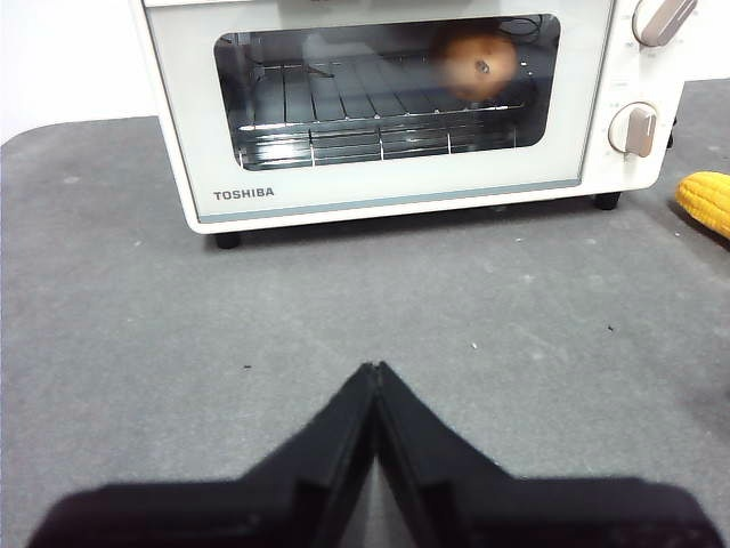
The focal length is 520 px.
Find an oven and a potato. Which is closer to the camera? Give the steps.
Oven: at (387, 198), depth ~ 38.7 cm
Potato: at (479, 65), depth ~ 34.6 cm
Depths: 34.6 < 38.7
Closer: potato
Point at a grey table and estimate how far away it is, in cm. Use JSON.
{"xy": [171, 330], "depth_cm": 32.6}
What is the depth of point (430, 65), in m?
0.342
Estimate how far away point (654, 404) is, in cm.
26.5
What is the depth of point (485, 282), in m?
0.358
